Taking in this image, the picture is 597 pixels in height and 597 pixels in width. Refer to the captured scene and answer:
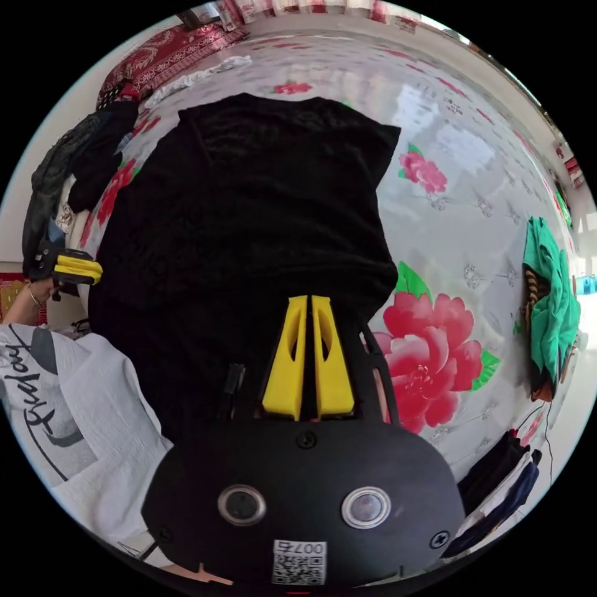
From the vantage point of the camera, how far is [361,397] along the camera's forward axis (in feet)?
0.196

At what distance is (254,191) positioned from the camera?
0.560 feet

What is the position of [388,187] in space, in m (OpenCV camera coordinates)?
(0.106, -0.140, 0.162)

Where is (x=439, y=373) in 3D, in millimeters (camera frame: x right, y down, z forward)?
(166, 81, 157)

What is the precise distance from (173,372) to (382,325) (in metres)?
0.255

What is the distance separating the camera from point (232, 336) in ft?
0.550

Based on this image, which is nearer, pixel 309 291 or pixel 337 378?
pixel 337 378

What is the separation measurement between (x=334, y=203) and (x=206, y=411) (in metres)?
0.282

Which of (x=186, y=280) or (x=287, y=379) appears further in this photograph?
(x=186, y=280)

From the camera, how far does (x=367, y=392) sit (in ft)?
0.202

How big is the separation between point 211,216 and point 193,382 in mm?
200

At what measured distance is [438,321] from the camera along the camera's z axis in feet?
0.521

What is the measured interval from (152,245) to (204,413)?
9.30 inches

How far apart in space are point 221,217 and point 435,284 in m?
0.256

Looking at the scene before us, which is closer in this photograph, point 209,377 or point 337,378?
point 337,378

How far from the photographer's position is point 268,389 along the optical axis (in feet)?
0.211

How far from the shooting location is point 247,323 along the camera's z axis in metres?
0.167

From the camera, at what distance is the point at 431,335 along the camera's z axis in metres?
0.160

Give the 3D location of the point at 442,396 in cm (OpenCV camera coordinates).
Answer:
(18.0, 11.4, 15.6)

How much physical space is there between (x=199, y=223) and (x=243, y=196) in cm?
6.3

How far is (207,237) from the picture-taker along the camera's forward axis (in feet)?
0.575
